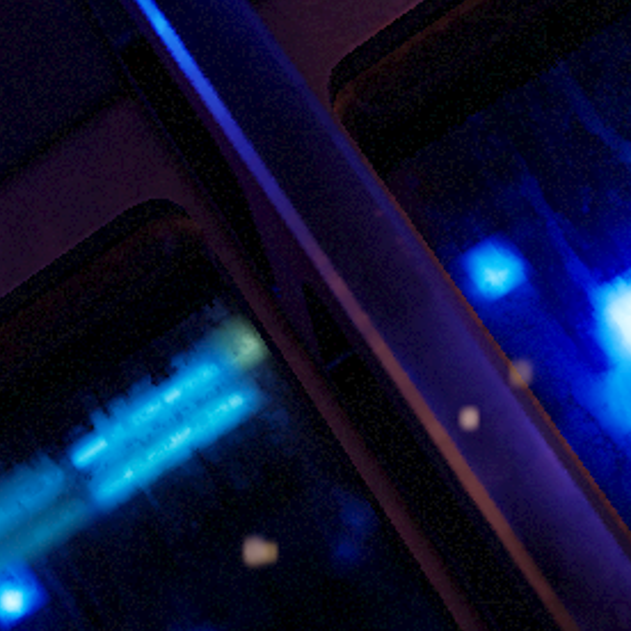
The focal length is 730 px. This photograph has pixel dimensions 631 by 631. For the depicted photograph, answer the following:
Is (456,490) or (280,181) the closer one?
(456,490)

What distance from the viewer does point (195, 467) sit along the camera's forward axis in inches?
41.4

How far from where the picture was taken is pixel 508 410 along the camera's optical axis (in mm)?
428

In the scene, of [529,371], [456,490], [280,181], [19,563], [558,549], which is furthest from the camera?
[19,563]

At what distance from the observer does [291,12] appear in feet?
3.35

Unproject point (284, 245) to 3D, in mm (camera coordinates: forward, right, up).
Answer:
(568, -21, 46)

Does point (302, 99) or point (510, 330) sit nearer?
point (302, 99)

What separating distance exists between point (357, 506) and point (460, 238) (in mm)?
407

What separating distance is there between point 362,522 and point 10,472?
0.54 meters

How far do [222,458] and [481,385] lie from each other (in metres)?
0.68

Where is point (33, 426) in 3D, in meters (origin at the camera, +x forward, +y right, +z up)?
(1.12, -0.42, -0.17)

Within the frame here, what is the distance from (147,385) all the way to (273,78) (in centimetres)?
67

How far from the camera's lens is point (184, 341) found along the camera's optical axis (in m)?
1.12

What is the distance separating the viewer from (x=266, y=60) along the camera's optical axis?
532 millimetres

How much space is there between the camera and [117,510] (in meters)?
1.06

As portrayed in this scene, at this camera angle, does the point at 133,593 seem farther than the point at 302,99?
Yes

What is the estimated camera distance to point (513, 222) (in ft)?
3.50

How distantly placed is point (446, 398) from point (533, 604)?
0.14 metres

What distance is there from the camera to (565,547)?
1.30ft

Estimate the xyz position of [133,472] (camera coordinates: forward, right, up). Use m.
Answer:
(1.07, -0.26, -0.23)

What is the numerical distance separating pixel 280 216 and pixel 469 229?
0.62 metres

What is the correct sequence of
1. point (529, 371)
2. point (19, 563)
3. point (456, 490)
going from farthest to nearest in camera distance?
point (19, 563), point (529, 371), point (456, 490)

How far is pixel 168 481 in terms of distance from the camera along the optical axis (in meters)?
1.05
